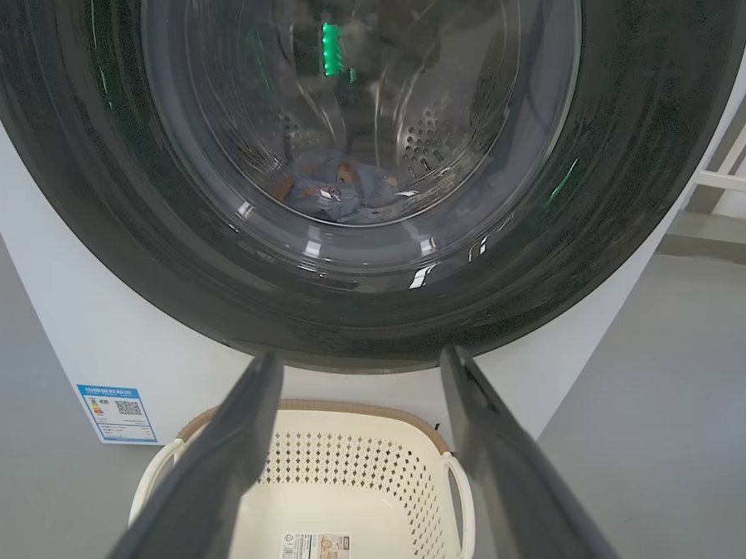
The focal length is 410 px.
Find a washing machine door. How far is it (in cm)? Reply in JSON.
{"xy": [93, 208], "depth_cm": 30.0}
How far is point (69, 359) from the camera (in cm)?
42.7
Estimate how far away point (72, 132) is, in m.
0.270
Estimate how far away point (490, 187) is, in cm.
34.4
